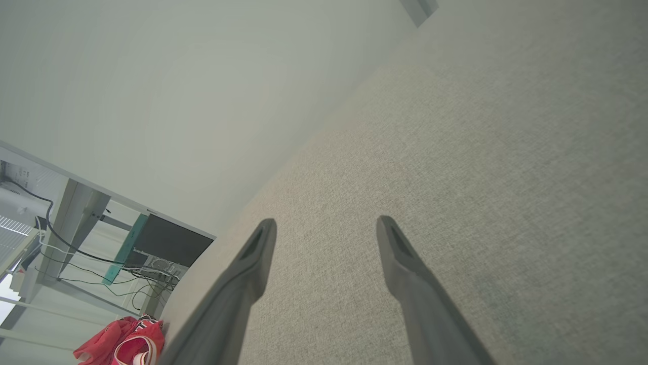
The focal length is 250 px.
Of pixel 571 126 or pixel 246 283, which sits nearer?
pixel 246 283

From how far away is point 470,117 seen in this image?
19.3 cm

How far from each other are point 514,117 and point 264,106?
23.21 inches

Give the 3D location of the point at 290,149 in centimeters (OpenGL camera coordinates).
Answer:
(-9.7, 9.3, -73.9)

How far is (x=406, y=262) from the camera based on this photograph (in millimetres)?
82

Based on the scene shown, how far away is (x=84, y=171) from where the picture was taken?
0.701 m

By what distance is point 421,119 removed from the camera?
23.2cm

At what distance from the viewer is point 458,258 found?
146 millimetres

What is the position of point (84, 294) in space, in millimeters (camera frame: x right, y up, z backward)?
(-1129, -534, -1130)

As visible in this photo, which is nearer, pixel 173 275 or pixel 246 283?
pixel 246 283

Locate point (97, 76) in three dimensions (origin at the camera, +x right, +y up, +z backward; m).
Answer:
(-0.532, 0.246, -0.568)

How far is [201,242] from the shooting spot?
1.362 meters

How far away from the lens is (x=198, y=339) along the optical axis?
0.057 metres

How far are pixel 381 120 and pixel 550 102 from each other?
15.0 cm

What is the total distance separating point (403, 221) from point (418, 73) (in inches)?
7.30

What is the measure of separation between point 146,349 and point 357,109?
530 millimetres

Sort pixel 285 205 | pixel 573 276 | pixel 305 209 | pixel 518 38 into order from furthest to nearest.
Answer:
pixel 285 205 > pixel 305 209 > pixel 518 38 > pixel 573 276

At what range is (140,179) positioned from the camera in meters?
0.739

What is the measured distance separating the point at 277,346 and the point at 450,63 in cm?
31.5

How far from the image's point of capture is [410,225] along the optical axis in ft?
0.592

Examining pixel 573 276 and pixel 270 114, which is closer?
pixel 573 276

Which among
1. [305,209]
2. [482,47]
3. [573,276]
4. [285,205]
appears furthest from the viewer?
[285,205]
